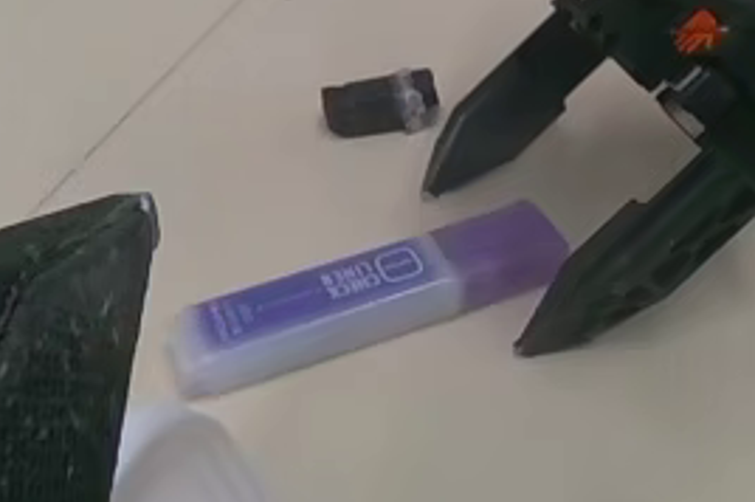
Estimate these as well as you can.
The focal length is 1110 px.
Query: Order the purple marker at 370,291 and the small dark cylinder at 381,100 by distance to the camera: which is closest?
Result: the purple marker
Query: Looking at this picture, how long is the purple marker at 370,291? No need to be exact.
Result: ~11 centimeters
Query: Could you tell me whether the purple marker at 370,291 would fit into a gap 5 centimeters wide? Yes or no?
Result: yes
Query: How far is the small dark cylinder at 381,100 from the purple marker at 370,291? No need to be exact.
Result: ~9 centimeters
